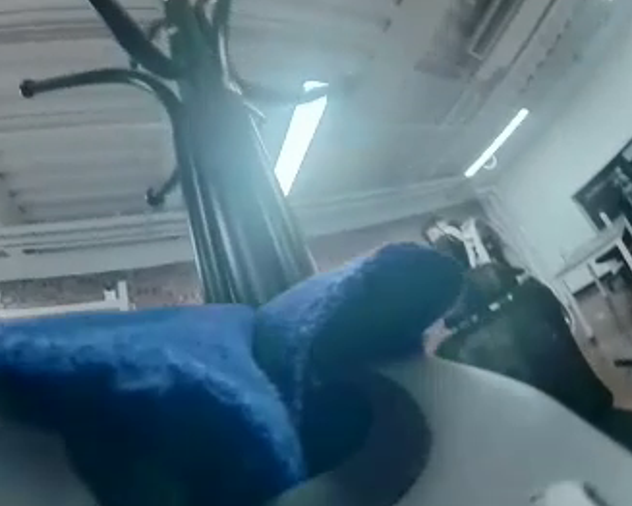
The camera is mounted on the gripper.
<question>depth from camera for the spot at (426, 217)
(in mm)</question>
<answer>4442 millimeters</answer>
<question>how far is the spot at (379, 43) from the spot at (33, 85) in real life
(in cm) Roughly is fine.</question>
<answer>254 centimeters</answer>
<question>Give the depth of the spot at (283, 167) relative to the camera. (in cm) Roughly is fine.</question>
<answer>201 centimeters</answer>
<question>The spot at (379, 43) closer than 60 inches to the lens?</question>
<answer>no</answer>
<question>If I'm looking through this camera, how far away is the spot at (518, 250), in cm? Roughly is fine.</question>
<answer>448 centimeters</answer>
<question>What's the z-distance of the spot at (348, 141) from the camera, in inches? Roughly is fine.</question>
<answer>109 inches</answer>
